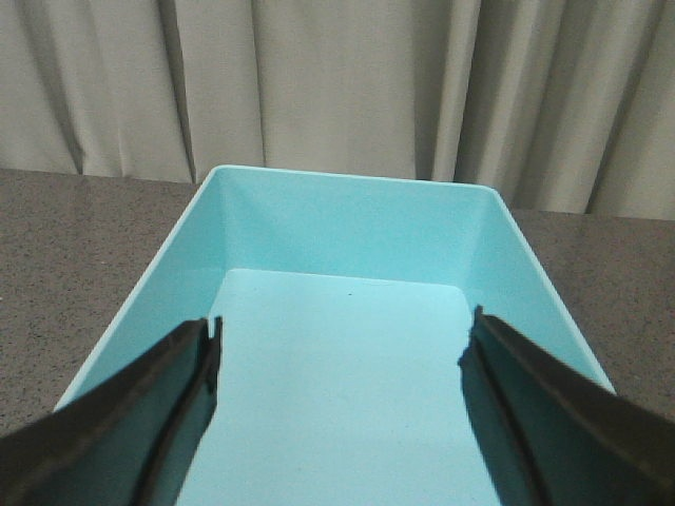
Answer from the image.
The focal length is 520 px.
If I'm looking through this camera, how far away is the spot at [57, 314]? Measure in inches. ~16.1 inches.
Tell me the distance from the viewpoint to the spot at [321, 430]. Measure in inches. ~12.9 inches.
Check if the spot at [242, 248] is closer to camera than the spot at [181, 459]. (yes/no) No.
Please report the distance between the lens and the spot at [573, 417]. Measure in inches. ~2.8 inches.
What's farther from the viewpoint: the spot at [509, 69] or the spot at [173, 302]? The spot at [509, 69].
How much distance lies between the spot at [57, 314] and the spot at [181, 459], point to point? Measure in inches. ~14.6 inches.
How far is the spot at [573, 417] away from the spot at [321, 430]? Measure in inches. ~10.9 inches.
